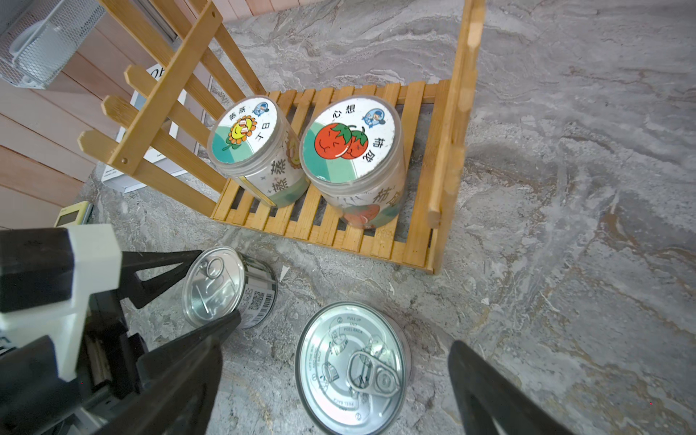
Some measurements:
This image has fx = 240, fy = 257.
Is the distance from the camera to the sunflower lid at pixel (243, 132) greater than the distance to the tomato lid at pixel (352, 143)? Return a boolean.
true
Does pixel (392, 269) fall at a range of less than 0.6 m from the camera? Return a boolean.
true
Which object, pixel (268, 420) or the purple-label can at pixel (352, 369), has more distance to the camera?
pixel (268, 420)
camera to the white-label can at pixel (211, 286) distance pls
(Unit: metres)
around 0.247 m
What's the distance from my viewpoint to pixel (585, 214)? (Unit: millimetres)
around 214 mm
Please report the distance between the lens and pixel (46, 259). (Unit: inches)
around 5.0 in
